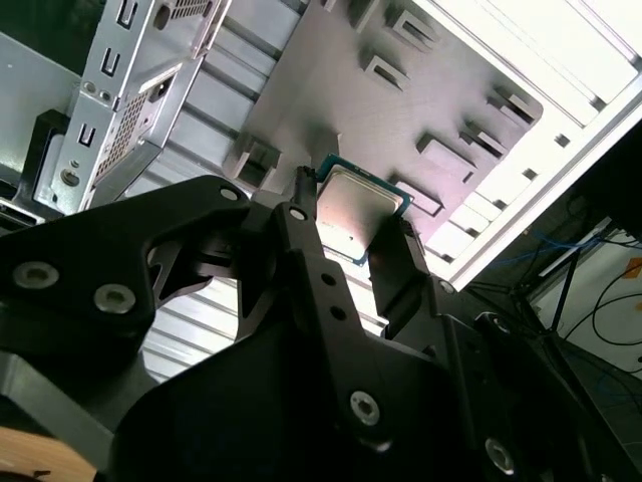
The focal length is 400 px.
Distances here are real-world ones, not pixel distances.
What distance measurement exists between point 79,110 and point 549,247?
1579mm

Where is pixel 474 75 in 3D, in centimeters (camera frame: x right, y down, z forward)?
(12.9, -13.6, 33.0)

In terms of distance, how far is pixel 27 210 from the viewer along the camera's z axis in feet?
0.694

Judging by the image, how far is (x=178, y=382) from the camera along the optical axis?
6.2cm

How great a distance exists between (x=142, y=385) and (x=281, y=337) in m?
0.026

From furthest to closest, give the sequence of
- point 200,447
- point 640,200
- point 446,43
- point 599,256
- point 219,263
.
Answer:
point 599,256 → point 640,200 → point 446,43 → point 219,263 → point 200,447

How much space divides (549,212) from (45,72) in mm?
1507

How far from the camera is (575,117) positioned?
35.5cm

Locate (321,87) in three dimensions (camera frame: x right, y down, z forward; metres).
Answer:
(0.001, -0.127, 0.334)

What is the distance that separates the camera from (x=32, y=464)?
83.1cm

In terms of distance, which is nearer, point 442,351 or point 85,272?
point 85,272

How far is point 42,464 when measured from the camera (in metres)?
0.835

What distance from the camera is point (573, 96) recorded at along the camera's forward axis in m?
0.345

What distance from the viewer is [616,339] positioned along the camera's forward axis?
1502 millimetres

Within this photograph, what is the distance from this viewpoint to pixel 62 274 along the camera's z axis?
2.58 inches

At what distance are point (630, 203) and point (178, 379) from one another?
4.283ft

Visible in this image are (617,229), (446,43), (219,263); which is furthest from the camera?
(617,229)

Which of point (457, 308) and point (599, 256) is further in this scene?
point (599, 256)

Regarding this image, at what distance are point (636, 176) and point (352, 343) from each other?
1334 millimetres

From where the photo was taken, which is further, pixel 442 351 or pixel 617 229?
pixel 617 229

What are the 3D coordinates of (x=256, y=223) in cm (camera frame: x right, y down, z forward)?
(-1.8, -0.4, 11.1)

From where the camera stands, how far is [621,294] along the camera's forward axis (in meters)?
1.378
